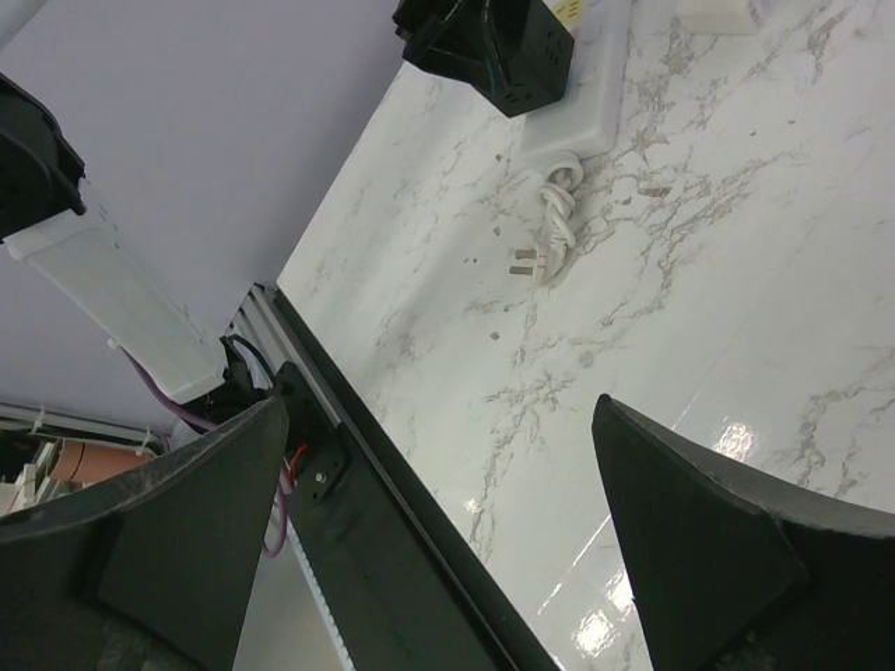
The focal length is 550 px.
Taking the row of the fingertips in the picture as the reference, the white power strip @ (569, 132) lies above it.
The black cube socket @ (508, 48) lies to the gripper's right.
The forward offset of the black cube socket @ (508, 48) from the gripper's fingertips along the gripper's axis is 335 mm.
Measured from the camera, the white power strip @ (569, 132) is 438 mm away.
